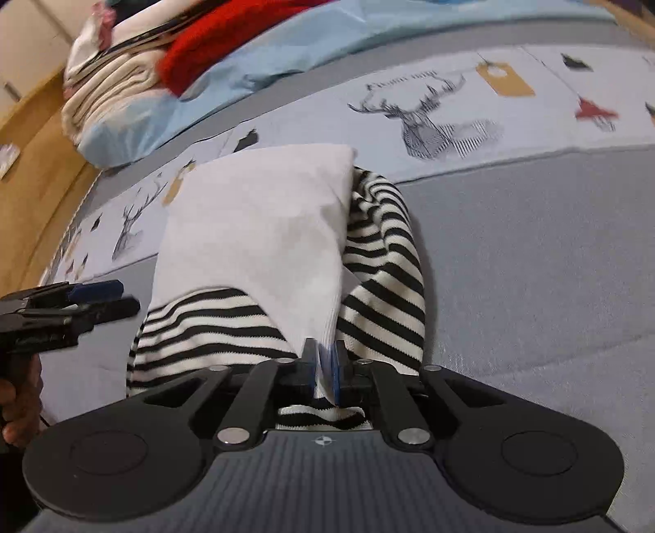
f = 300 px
<question>Guess how far the white garment at pixel x=254, y=230 is from the lens. In centimeters, please. Return JSON.</question>
<answer>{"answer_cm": 22.9}</answer>
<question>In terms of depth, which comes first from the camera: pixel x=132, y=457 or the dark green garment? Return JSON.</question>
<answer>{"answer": null}</answer>
<question>Where along the depth axis is the bedspread at pixel x=532, y=266, counting from the camera? In centimeters, please. Return JSON.</question>
<answer>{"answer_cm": 20.4}</answer>
<question>Looking at this photo, would you say pixel x=538, y=163 is nearer to the camera than pixel x=511, y=361? Return JSON.</question>
<answer>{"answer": false}</answer>
<question>How far is pixel x=285, y=206 to pixel x=317, y=224? In centimeters, please. Return JSON.</question>
<answer>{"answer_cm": 3.4}</answer>
